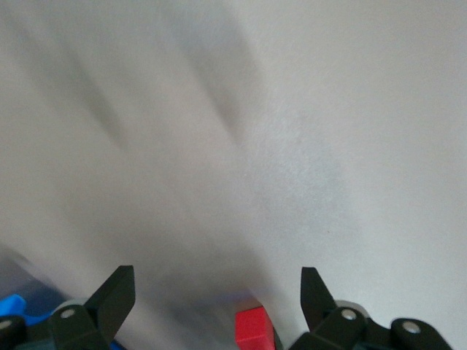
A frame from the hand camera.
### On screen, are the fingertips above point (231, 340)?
yes

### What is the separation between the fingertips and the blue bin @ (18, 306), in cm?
approx. 20.4 centimeters

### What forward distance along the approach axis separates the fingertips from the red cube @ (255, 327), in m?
approx. 0.112 meters

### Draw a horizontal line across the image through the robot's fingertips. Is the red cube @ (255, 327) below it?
yes

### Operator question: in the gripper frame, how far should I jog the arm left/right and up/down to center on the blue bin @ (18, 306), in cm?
left 18.0 centimeters; down 5.7 centimeters

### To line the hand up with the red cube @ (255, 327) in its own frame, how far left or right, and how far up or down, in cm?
right 3.0 centimeters; down 9.9 centimeters

